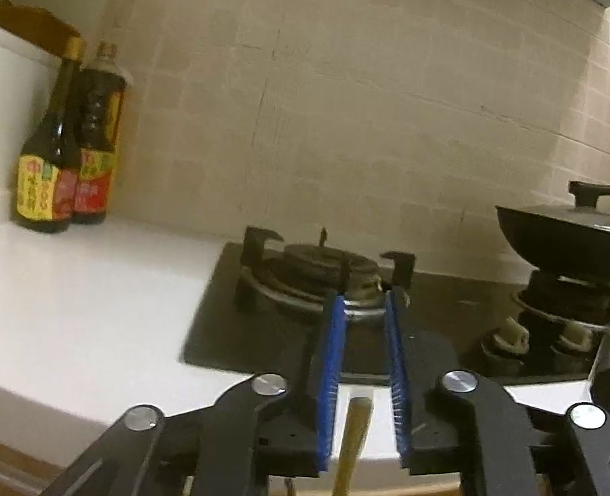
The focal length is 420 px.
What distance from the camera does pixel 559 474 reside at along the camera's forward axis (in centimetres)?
5.9

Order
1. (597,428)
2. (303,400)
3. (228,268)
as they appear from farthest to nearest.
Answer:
1. (228,268)
2. (303,400)
3. (597,428)

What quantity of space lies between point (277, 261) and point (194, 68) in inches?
17.06

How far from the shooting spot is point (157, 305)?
0.386 meters

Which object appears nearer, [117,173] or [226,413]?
[226,413]

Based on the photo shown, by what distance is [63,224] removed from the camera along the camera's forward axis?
53.6cm

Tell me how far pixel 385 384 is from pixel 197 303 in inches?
7.99

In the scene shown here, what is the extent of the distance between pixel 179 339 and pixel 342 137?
1.814ft

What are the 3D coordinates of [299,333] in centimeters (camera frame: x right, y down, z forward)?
(-0.6, 8.0, 38.2)

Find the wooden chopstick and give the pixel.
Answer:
(348, 457)

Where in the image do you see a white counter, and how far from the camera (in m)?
(29, 308), 0.299 m

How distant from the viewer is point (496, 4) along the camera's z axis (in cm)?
73.7

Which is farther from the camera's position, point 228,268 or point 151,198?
point 151,198

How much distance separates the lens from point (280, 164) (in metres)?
0.768

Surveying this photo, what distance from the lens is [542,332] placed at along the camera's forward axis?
467mm

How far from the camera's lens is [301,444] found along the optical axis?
7.2 centimetres

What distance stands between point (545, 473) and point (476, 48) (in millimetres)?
892

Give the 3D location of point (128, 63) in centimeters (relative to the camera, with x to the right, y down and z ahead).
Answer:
(-35.3, -33.9, 69.8)

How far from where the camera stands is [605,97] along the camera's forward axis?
80.8 centimetres
